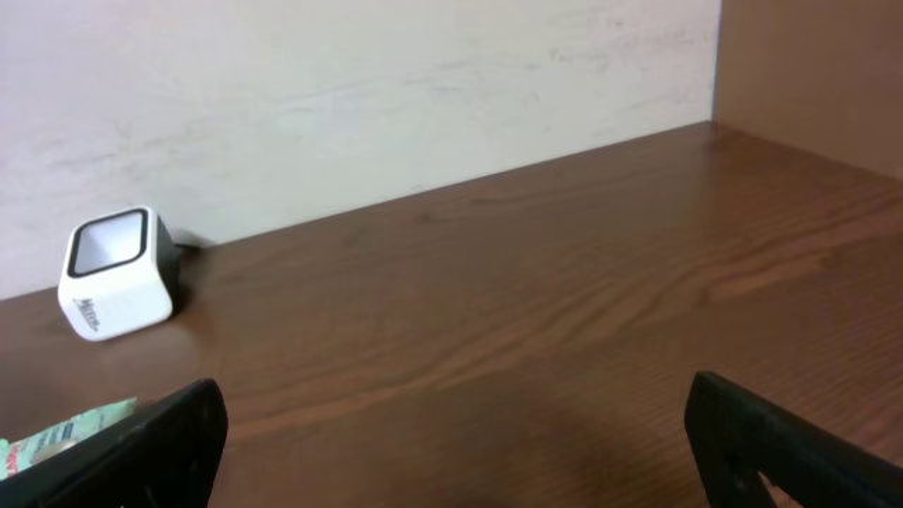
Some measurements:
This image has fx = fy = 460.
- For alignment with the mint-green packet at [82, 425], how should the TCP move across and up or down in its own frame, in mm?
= left by 241, down by 157
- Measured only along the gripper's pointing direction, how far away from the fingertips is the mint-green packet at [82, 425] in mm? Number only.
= 151
